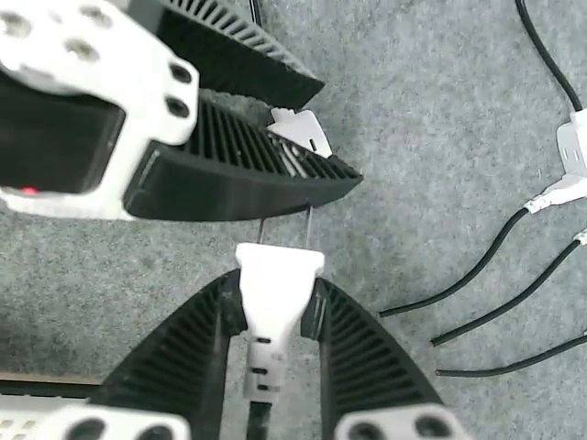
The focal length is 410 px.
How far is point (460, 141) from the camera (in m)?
0.271
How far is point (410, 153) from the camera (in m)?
0.262
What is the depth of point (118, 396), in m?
0.073
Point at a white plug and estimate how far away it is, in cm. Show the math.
Position in the image: (274, 312)
Edges: (262, 401), (281, 247)
Span in pixels = √((281 - 262)² + (401 - 247)²) = 155 px
True span ≈ 4.6 cm
Depth = focal length × true span / span in pixels = 410 × 4.6 / 155 = 12.2 cm
